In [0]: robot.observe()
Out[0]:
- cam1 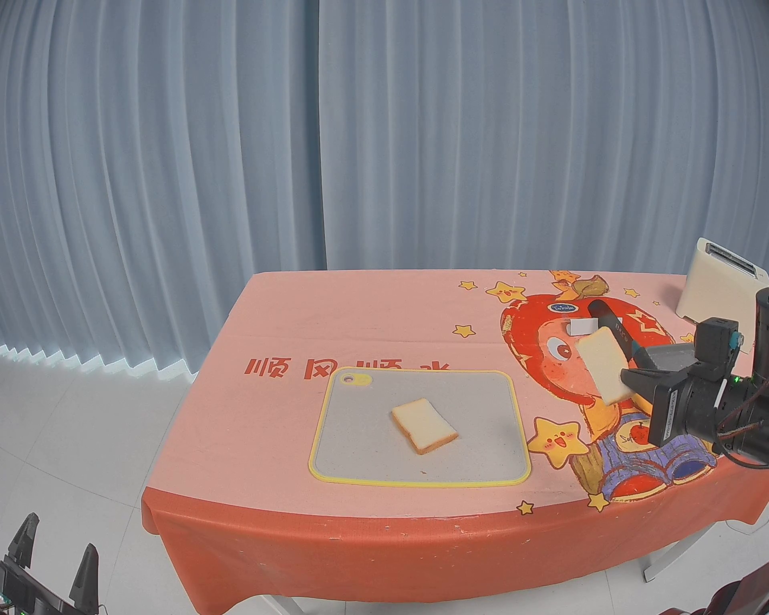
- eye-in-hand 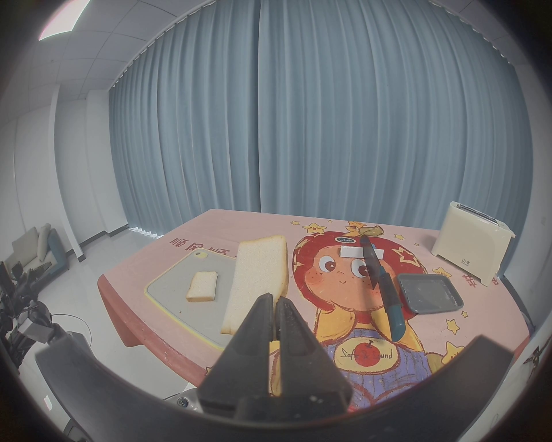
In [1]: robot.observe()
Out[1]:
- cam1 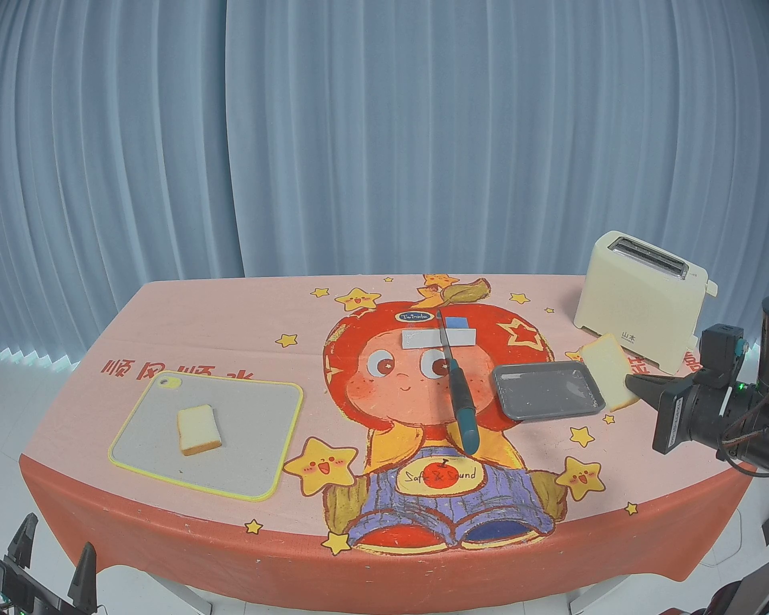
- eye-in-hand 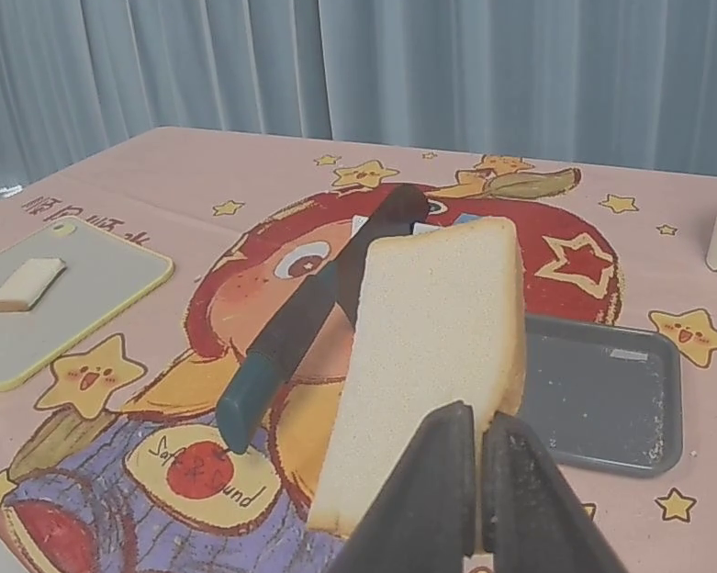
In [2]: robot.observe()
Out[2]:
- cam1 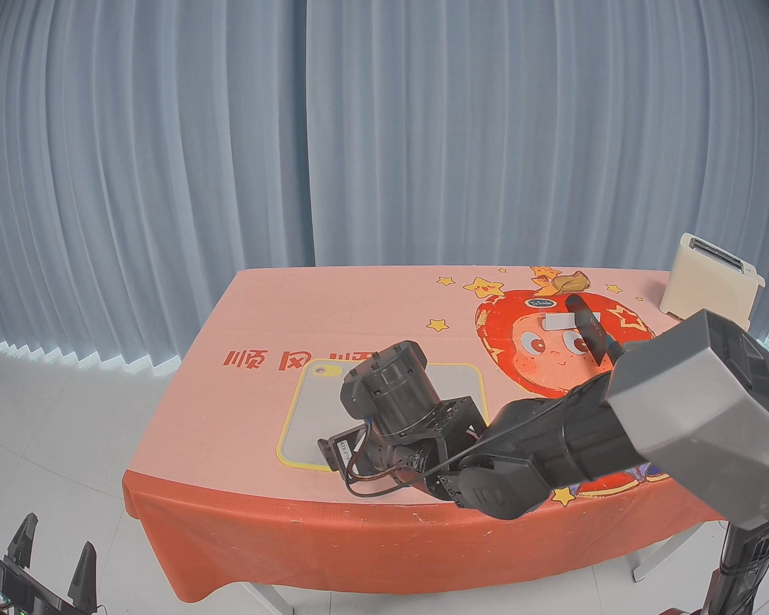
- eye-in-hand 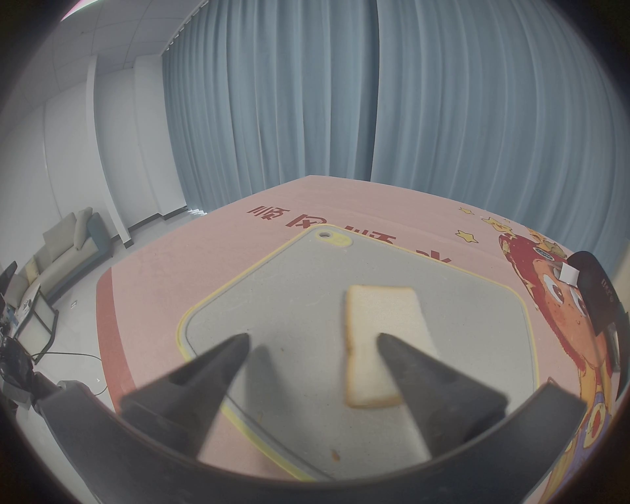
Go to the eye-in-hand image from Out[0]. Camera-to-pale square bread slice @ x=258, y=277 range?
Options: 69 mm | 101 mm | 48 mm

101 mm

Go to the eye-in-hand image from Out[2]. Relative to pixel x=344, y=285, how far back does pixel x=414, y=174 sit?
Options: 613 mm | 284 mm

613 mm

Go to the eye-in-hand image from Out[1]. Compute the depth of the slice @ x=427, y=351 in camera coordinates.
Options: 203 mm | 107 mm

107 mm

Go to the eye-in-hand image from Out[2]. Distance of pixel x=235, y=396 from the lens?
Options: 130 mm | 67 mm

67 mm

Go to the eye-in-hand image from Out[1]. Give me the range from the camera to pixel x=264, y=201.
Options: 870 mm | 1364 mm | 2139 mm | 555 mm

555 mm

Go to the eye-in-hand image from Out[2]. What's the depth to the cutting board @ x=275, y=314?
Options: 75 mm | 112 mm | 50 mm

112 mm

